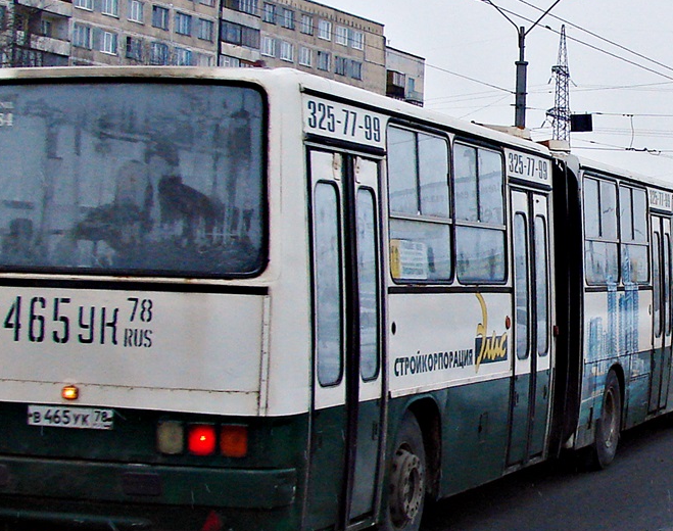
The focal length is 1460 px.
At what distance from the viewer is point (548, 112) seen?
55114mm

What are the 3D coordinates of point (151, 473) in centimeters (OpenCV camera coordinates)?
(-84, 95, 663)

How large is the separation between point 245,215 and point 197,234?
0.25 m

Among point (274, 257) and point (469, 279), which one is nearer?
point (274, 257)

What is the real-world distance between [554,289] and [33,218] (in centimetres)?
506

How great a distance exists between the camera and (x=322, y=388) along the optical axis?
6986mm

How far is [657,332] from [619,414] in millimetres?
1818

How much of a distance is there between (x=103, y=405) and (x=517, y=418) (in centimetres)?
409

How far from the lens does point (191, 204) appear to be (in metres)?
6.91

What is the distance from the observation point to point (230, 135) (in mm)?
6932

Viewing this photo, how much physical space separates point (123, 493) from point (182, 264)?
42.9 inches

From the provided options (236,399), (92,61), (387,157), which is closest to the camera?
(236,399)

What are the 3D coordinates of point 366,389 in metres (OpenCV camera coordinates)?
(0.15, 0.64, 7.48)

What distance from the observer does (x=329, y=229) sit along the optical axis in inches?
284

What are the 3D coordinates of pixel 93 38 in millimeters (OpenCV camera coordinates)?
(-13117, -12263, 78678)

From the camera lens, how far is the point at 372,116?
7800 mm

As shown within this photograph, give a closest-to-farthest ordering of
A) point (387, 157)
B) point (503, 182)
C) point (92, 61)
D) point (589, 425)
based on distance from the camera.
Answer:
point (387, 157) → point (503, 182) → point (589, 425) → point (92, 61)

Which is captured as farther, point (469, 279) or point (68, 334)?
point (469, 279)

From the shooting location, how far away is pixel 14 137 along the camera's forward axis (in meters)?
7.26

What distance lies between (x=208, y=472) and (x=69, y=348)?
925 mm

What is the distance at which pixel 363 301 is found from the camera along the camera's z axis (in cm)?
749

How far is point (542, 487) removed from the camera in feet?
37.7

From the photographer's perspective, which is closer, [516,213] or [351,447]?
[351,447]
